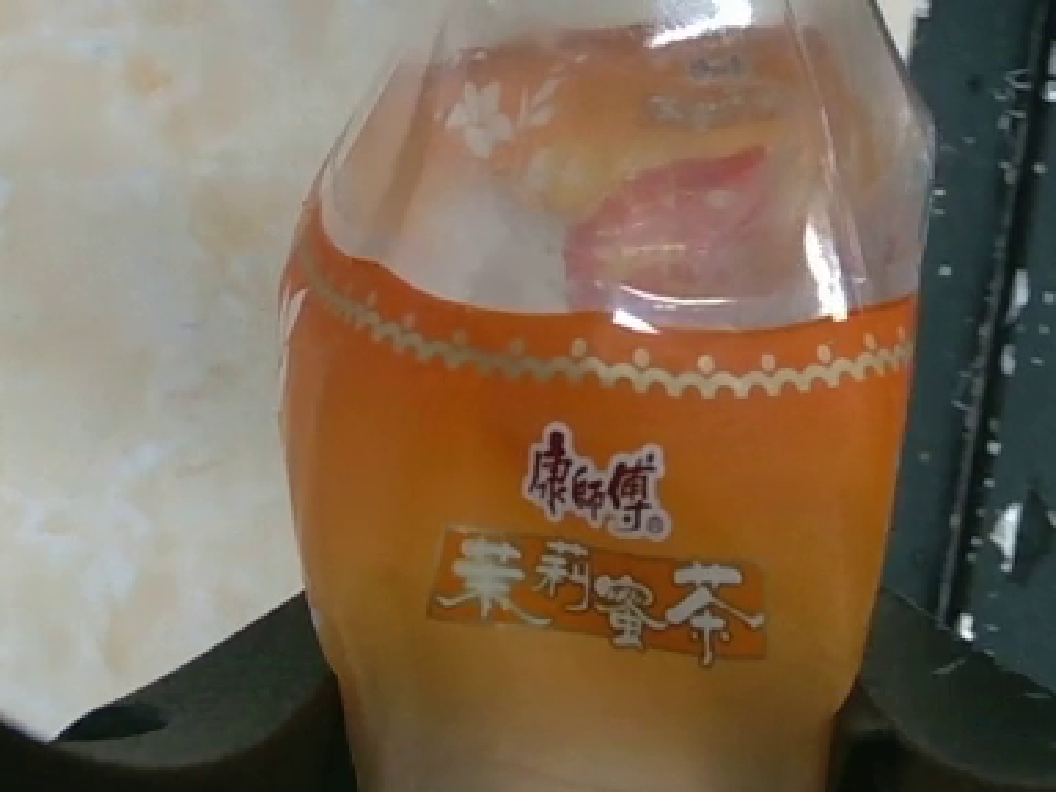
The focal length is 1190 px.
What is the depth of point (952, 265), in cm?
33.1
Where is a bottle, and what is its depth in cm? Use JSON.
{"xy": [598, 301], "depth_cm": 8.0}
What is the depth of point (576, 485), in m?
0.079
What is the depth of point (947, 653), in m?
0.090
